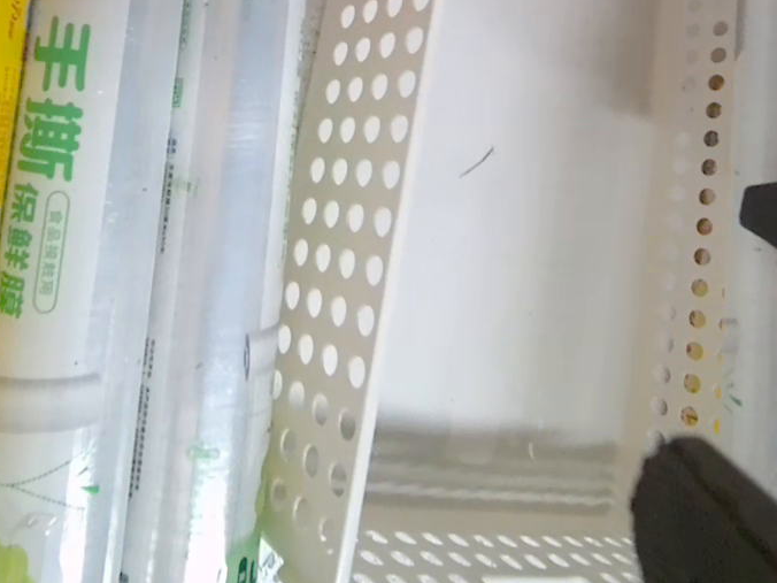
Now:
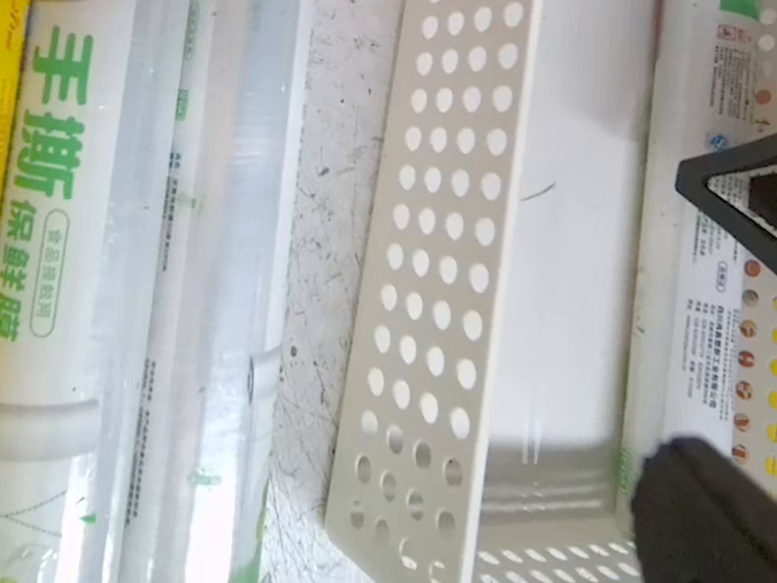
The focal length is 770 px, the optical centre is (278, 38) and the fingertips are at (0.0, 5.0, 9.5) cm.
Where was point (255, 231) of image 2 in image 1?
[250, 213]
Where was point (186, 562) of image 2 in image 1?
[189, 534]
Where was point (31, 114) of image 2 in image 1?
[33, 100]
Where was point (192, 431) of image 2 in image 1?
[191, 406]
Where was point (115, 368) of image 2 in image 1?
[116, 345]
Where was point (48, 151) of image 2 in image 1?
[49, 135]
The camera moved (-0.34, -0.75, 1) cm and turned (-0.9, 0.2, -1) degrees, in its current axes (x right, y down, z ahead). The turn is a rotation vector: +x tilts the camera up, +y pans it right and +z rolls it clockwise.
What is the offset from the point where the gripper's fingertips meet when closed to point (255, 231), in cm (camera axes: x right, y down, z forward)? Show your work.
Same point in image 1: (250, 213)
Lens distortion: small
Without the rotation = (250, 213) rotated by (0.9, -0.2, 1) degrees = (244, 200)
Shift in y = 200 - 231 = -31 px
Pixels from centre = 200 - 38 = 162 px
Depth = (focal length * move down - pixels from centre * move ahead) / shift = (770 * (-0.75) - 162 * 1) / (-31) = (-577.5 - 162) / (-31) = -739.5 / (-31) = 23.9 cm
Right of the camera ~ -0.7 cm
Down from the camera ~ 5.6 cm
Offset = (right, down, depth) - fingertips = (-0.7, 5.6, 23.9) - (0.0, 5.0, 9.5) = (-0.7, 0.6, 14.4) cm
Between the fingers? no
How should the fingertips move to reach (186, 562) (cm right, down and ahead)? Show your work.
Same point in image 1: (189, 534)
Lens distortion: small
Without the rotation = (189, 534) rotated by (0.9, -0.2, 1) degrees = (179, 516)
Shift in y = 516 - 562 = -46 px
Pixels from centre = 516 - 38 = 478 px
Depth = (focal length * move down - pixels from centre * move ahead) / shift = (770 * (-0.75) - 478 * 1) / (-46) = (-577.5 - 478) / (-46) = -1055.5 / (-46) = 22.9 cm
Right of the camera ~ -2.7 cm
Down from the camera ~ 14.6 cm
Offset = (right, down, depth) - fingertips = (-2.7, 14.6, 22.9) - (0.0, 5.0, 9.5) = (-2.7, 9.6, 13.4) cm
Between the fingers? no
